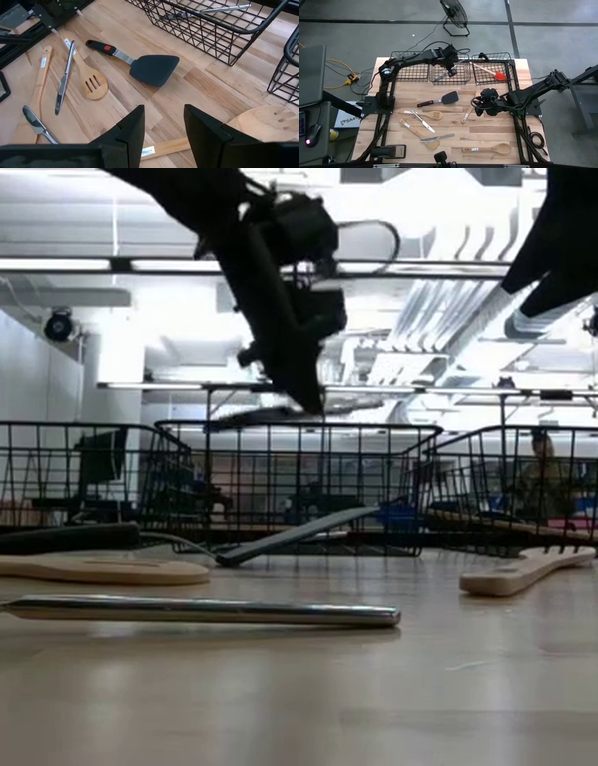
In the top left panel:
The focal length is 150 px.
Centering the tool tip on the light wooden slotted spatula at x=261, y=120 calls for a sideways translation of 17 cm right.
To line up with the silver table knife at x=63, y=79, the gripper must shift left.
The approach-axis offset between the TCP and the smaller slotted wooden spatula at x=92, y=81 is 25 cm.
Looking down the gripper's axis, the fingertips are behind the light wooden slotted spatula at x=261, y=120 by 11 cm.
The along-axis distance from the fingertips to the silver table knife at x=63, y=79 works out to 28 cm.
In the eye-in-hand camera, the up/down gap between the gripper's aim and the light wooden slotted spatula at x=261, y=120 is 9 cm down.
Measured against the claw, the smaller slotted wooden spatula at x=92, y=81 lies left.
